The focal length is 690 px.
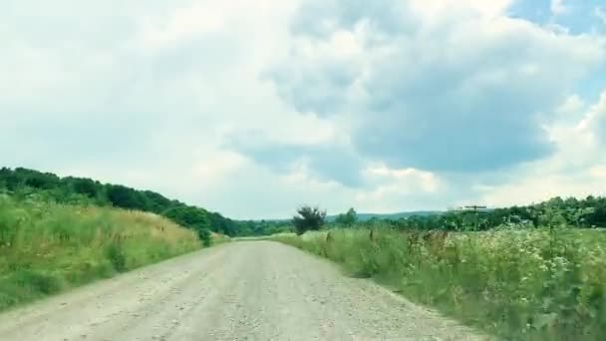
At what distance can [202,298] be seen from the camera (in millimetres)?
15477

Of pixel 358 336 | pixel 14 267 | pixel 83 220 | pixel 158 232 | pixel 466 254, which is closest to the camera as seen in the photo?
pixel 358 336

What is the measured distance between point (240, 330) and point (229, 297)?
503cm

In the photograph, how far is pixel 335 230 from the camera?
43688 millimetres

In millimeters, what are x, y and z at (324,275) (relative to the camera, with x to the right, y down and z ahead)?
(722, 3545, 23375)

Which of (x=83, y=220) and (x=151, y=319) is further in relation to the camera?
(x=83, y=220)

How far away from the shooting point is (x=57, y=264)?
2036 centimetres

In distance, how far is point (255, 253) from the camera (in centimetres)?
4434

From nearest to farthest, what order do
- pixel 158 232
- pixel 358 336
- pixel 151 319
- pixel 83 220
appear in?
pixel 358 336 → pixel 151 319 → pixel 83 220 → pixel 158 232

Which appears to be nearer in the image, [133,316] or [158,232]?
[133,316]

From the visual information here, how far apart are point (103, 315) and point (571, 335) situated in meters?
8.09

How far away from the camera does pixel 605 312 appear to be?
830 cm

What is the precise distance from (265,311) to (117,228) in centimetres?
2169

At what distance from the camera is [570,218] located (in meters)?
10.1

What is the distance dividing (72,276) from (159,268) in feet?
28.3

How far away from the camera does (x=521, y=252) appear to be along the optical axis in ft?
36.8

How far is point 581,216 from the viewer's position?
400 inches

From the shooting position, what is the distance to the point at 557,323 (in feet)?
28.9

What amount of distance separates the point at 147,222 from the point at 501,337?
150ft

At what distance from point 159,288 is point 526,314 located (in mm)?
10891

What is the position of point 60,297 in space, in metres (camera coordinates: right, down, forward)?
(-5.62, 2.94, 16.06)

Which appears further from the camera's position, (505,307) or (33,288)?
(33,288)

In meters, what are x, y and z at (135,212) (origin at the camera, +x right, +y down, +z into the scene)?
(-13.43, 3.39, 55.47)
